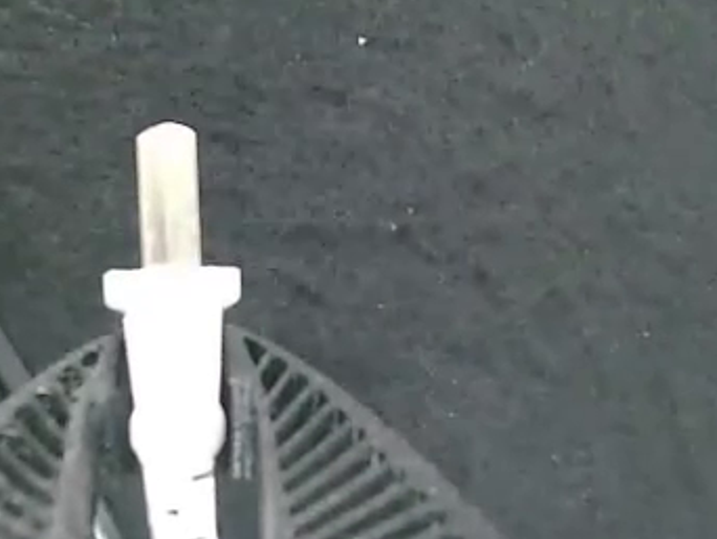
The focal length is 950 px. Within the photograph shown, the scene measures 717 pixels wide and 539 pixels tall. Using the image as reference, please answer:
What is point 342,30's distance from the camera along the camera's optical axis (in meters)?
0.20

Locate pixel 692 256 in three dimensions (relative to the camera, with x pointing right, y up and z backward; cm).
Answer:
(7.1, 0.3, -21.5)

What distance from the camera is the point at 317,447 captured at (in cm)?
10.8

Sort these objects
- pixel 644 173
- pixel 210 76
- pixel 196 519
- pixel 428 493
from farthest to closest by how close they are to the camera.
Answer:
pixel 644 173 → pixel 210 76 → pixel 196 519 → pixel 428 493

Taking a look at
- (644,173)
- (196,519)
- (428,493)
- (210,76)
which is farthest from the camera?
(644,173)

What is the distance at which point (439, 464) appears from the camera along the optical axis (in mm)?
182

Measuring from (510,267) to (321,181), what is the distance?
0.04 metres

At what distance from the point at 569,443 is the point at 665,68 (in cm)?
9.2

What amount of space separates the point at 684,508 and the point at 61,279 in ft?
0.42

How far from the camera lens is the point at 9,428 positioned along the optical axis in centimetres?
10.3

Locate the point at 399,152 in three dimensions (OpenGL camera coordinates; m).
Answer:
(0.008, 0.024, -0.197)

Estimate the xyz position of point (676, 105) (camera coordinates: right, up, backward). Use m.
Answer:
(0.071, 0.037, -0.225)

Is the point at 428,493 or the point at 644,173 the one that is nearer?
the point at 428,493

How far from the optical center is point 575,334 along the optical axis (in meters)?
0.20

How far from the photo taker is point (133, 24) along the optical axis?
0.18m

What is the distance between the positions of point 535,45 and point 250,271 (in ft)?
0.28

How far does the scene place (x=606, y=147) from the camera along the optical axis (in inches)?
8.48

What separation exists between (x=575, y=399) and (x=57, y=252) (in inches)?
4.12

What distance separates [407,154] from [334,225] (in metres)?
0.02

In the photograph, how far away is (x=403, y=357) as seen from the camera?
18.5 centimetres

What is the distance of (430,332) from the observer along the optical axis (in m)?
0.19

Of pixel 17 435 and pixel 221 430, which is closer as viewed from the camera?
pixel 17 435

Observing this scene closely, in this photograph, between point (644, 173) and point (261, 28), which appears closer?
point (261, 28)
